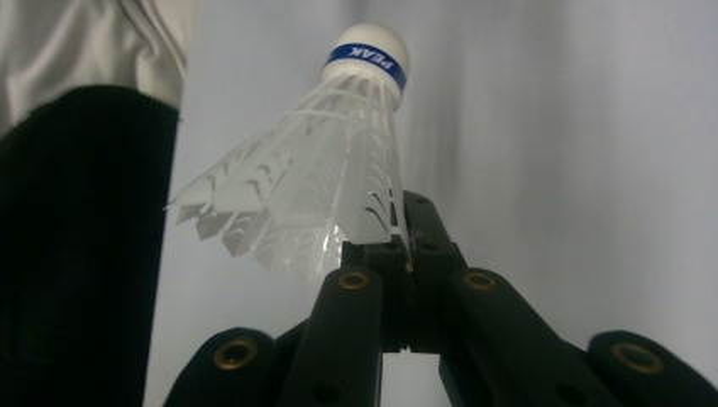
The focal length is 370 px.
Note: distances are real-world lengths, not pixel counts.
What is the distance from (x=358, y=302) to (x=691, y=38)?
0.239 metres

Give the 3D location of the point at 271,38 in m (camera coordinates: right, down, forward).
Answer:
(-0.052, -0.098, 0.219)

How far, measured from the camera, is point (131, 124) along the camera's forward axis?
0.232m

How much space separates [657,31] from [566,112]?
65 mm

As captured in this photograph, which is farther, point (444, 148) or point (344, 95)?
point (444, 148)

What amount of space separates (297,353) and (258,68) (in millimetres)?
199

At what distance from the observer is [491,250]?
0.191 m

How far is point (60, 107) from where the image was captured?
7.42 inches

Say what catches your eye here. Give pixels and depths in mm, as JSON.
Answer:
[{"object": "white shuttlecock", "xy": [339, 161], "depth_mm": 75}, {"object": "dark sleeve", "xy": [80, 255], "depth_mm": 191}]

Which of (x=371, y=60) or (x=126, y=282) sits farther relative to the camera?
(x=126, y=282)

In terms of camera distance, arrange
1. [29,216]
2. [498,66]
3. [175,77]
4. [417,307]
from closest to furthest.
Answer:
[417,307] < [29,216] < [498,66] < [175,77]

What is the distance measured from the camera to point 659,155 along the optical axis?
0.614ft

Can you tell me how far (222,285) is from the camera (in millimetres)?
205

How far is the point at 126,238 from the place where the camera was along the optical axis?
216mm

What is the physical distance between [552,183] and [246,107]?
0.575ft

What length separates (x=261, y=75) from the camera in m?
0.217

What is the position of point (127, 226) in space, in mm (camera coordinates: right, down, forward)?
(-137, 14, 218)

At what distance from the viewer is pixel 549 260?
18.8 cm
